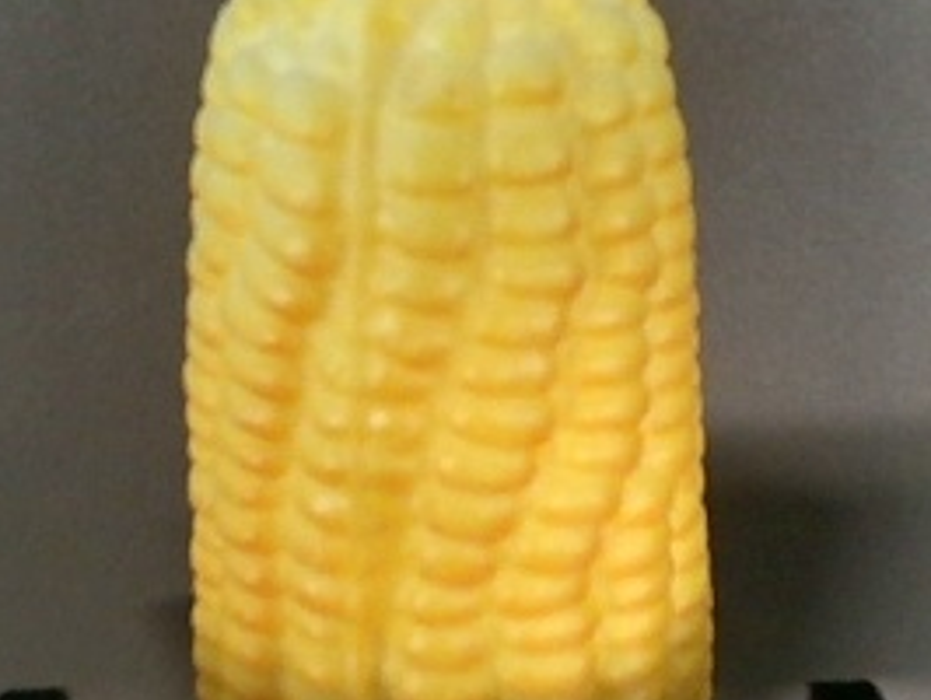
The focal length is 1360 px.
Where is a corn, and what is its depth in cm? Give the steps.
Location: (449, 432)
Endpoints: (188, 312), (698, 293)
Size in the image = √((698 − 188)² + (312 − 293)²) = 510 px
Real size ≈ 4.1 cm
Depth = focal length × real size / size in the image = 1360 × 4.1 / 510 = 10.9 cm
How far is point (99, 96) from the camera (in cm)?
12.8
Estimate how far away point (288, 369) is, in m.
0.10
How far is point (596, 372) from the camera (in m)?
0.10
